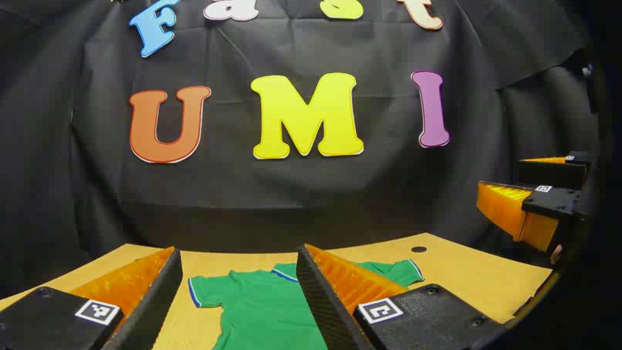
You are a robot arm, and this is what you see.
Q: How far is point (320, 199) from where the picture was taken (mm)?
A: 730
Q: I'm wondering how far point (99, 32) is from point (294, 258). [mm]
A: 1288
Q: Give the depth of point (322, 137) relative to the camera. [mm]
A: 728
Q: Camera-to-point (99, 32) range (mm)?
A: 593
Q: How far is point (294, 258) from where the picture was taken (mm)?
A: 703
